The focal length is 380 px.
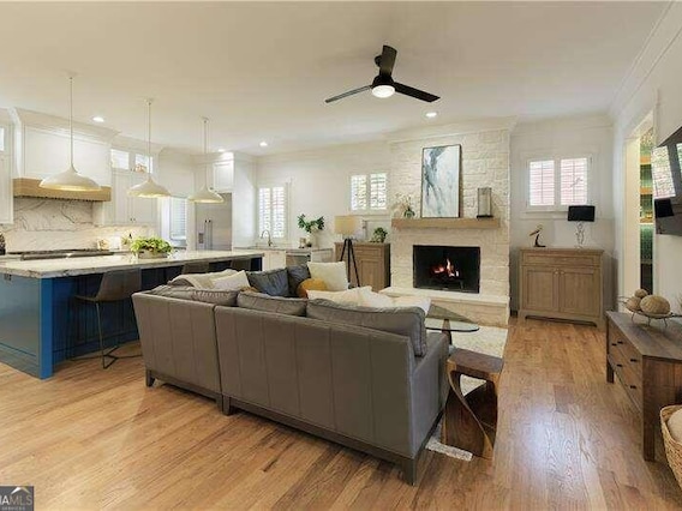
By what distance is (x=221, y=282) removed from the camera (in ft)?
10.9

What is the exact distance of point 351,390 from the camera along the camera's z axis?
2047 millimetres

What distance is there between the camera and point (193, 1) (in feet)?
8.74

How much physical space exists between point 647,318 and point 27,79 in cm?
622

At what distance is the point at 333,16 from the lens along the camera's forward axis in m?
2.80

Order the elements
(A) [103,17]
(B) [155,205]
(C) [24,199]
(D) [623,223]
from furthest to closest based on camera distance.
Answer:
(B) [155,205], (C) [24,199], (D) [623,223], (A) [103,17]

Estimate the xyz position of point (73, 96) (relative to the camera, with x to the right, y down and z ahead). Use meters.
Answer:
(-3.21, -1.91, 4.54)

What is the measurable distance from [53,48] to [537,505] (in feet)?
15.9

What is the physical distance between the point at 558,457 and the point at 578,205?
4172 mm

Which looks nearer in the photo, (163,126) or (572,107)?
(572,107)

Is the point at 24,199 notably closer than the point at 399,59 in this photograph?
No

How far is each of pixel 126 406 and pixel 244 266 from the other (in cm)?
290

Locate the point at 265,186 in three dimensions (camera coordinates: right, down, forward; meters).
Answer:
(-1.62, -1.50, 8.14)

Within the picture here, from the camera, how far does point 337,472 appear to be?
2.00m

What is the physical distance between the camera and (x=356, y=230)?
644 centimetres

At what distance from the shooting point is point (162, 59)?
11.6ft

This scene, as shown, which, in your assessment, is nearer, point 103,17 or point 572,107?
point 103,17

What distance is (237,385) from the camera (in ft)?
8.35

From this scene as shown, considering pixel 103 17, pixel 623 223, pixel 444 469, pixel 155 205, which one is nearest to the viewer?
pixel 444 469

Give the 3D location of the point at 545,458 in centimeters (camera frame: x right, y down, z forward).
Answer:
(116, 115, 211)

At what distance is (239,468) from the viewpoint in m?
2.04

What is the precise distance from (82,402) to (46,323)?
0.93 m

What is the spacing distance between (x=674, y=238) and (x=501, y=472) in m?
2.30
